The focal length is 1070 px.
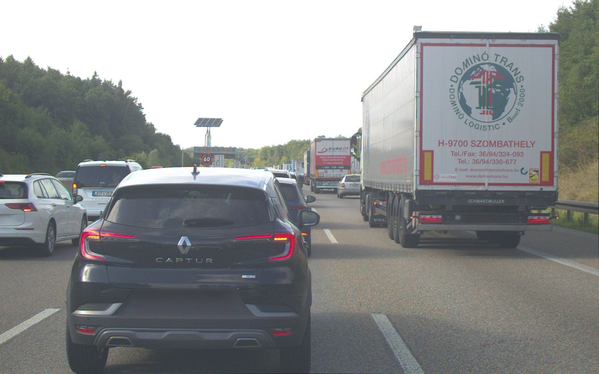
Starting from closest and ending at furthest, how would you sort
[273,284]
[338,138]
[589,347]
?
[273,284] → [589,347] → [338,138]

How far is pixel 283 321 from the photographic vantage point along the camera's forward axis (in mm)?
7300

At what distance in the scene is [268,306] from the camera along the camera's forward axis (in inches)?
285

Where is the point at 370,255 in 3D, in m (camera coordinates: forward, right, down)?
(19.73, 1.34, 1.33)

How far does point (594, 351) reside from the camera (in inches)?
368

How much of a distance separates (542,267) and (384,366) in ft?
31.8

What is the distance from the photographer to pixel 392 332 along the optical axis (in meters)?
10.4

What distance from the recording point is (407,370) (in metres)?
8.35

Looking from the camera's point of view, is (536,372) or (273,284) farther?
(536,372)

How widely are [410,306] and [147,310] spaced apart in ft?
18.6

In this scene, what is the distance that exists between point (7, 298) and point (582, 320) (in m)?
6.66

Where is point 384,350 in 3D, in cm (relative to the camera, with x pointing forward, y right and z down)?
(928, 75, 145)

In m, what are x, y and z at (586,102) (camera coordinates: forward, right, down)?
(58.84, 15.93, -4.42)

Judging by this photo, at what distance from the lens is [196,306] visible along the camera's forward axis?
7.31m

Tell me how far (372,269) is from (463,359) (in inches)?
322

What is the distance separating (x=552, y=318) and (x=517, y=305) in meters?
0.96

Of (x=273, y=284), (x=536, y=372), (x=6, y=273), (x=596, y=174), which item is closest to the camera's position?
(x=273, y=284)

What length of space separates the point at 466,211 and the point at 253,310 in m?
14.1

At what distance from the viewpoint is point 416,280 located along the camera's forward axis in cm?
1556

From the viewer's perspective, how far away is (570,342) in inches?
386

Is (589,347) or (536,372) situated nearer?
(536,372)

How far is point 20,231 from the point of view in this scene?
58.9 feet

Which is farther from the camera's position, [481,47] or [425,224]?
[425,224]
